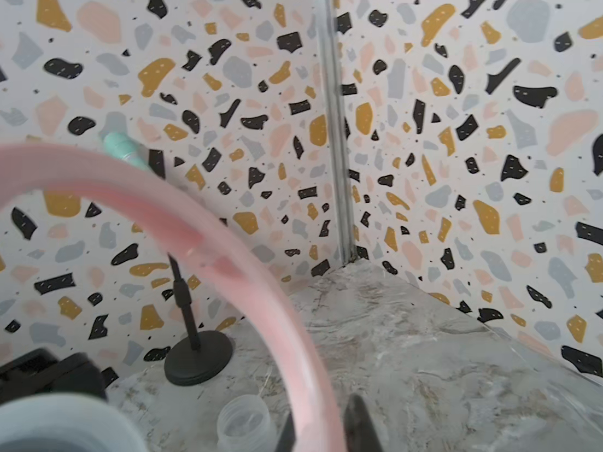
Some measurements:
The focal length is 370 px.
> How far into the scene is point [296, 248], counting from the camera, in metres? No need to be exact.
The depth is 0.89 m.
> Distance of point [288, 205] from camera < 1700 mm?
yes
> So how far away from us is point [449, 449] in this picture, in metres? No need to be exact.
It's roughly 0.46 m from the lens.
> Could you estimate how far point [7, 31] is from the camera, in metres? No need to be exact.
Depth: 0.54 m.
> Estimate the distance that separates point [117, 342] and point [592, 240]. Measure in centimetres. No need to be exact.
I get 80 cm.
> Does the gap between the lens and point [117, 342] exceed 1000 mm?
no
